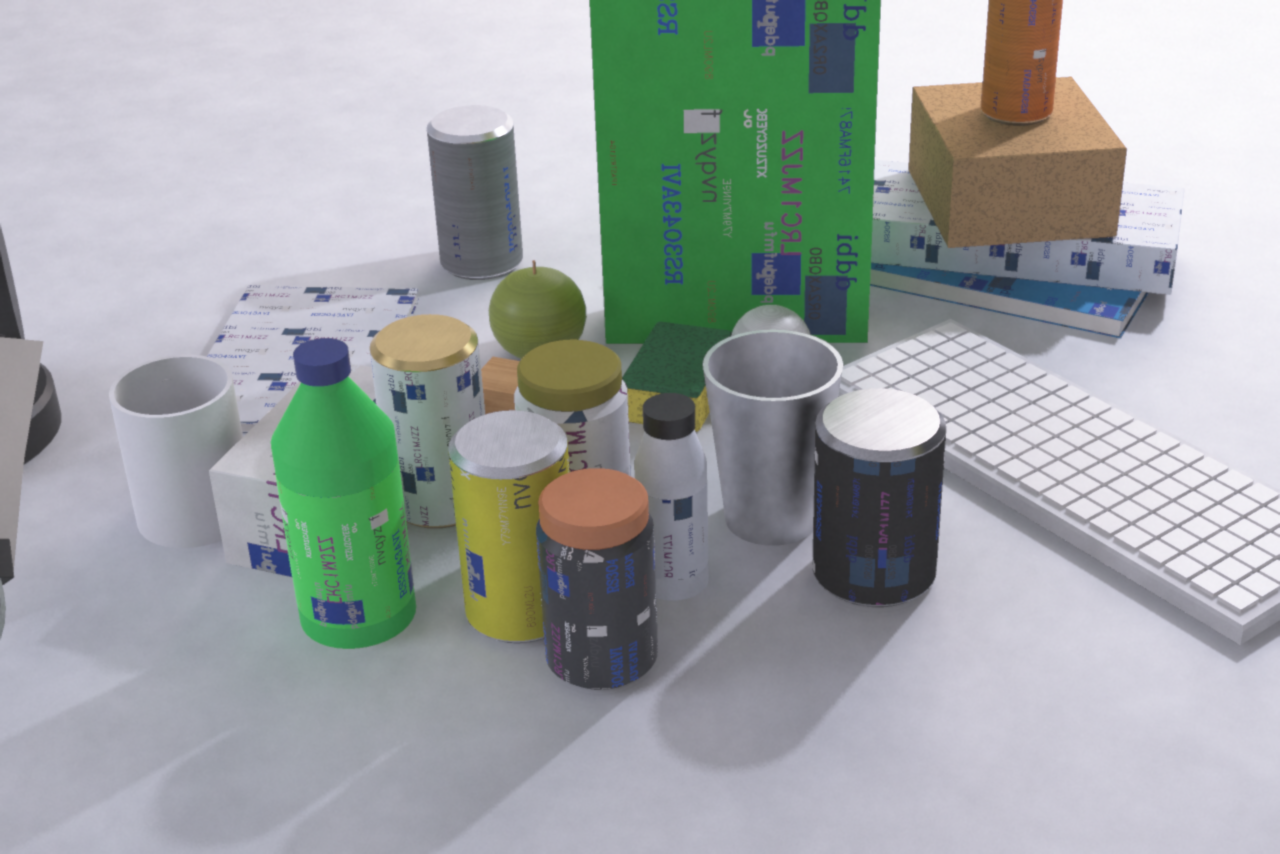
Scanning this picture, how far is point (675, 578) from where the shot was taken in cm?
108.0

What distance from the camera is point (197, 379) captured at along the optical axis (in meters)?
1.166

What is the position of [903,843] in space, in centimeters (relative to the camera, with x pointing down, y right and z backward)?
(20.8, 13.1, -91.8)

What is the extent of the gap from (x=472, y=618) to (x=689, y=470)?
153 mm

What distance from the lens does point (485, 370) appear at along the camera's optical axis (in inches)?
48.89

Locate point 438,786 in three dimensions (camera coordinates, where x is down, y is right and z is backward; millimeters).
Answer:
(188, -105, -963)

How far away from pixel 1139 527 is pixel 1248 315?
1.046 feet

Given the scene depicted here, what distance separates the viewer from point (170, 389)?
3.833 ft

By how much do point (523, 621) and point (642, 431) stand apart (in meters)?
0.237

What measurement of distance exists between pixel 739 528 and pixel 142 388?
1.262ft

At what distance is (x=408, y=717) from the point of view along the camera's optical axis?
1.009 meters

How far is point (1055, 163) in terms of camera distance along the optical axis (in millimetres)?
1314

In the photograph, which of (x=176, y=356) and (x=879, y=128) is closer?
(x=176, y=356)

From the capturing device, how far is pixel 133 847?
36.70 inches

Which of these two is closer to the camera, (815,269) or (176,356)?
(176,356)

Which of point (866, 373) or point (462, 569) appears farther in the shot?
point (866, 373)

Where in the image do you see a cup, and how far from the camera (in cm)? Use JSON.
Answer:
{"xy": [769, 428], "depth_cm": 107.4}

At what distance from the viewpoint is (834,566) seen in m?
1.070
